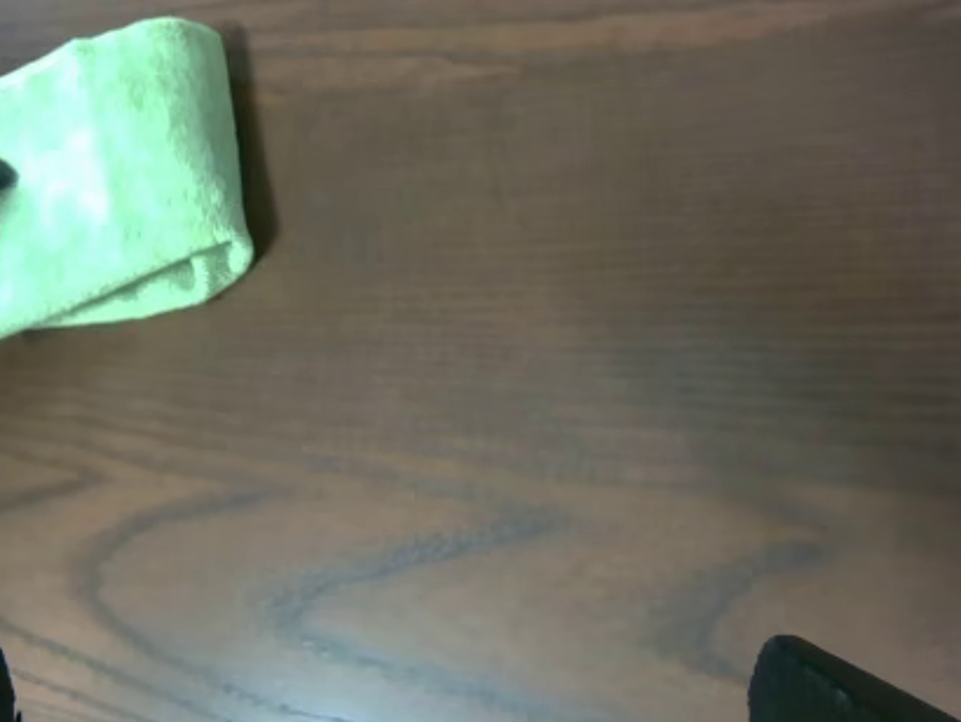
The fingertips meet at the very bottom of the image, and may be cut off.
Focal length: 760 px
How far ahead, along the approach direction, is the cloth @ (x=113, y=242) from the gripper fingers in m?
Only counting the approach direction, the cloth @ (x=113, y=242) is forward of the fingertip plane by 0.244 meters.
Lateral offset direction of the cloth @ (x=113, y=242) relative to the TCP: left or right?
To center on the cloth @ (x=113, y=242), the arm must translate left.
